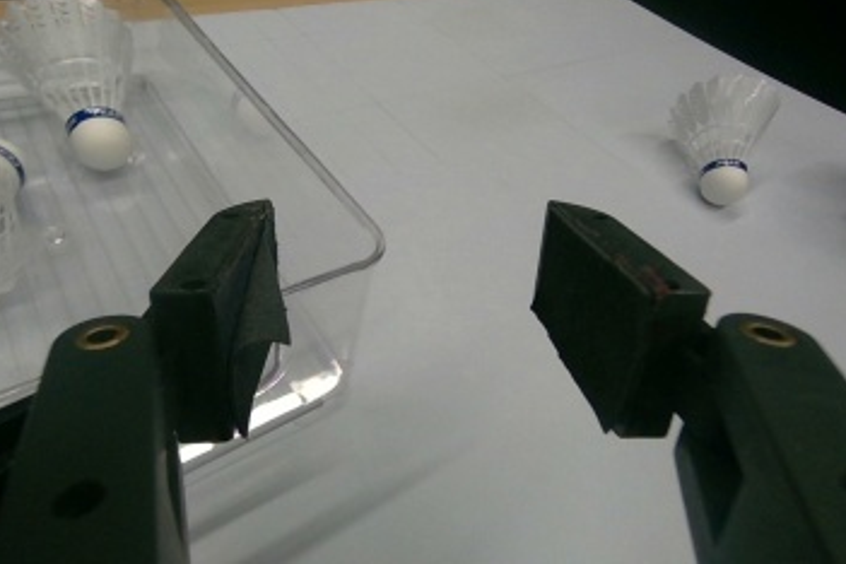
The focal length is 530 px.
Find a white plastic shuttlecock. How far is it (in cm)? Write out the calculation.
Location: (721, 114)
Edge pixels: (699, 178), (737, 76)
Apparent size = √((737 - 699)² + (178 - 76)²) = 109 px
Real size ≈ 7.0 cm
Depth = focal length · real size / apparent size = 530 · 7.0 / 109 = 34.0 cm
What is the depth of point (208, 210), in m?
0.26
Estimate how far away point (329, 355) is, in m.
0.17
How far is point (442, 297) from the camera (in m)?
0.24
